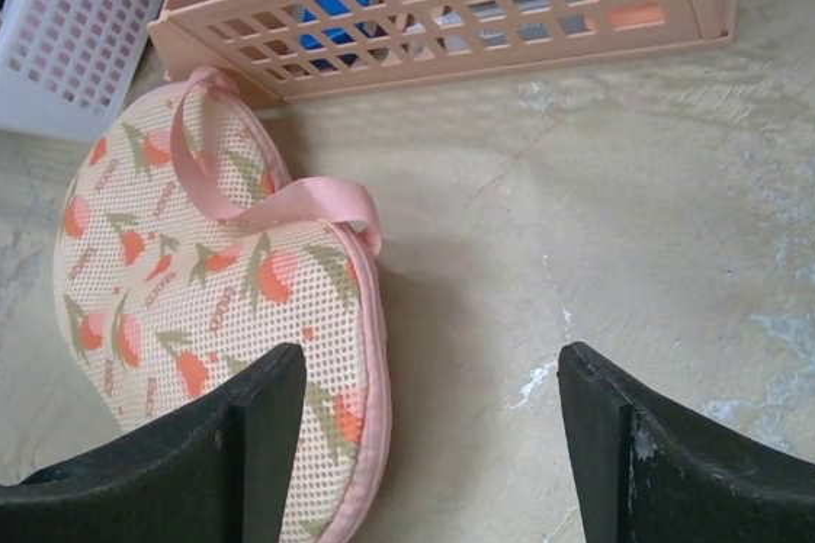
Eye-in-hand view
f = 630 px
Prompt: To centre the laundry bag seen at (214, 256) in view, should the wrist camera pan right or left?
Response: Left

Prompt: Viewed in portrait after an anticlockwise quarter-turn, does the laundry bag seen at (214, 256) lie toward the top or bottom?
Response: Bottom

